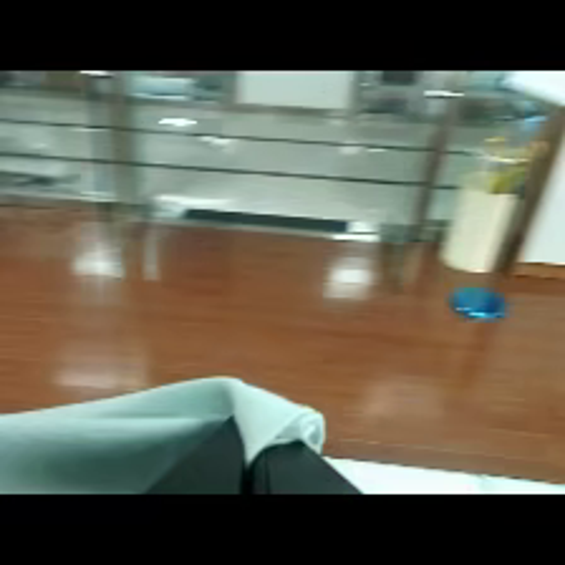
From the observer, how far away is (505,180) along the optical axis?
3.664 feet

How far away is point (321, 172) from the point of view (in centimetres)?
128.4

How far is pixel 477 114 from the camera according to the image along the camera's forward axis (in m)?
1.13

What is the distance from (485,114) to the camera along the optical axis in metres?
1.13

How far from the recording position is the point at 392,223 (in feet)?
4.36

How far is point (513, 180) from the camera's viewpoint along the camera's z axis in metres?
1.11
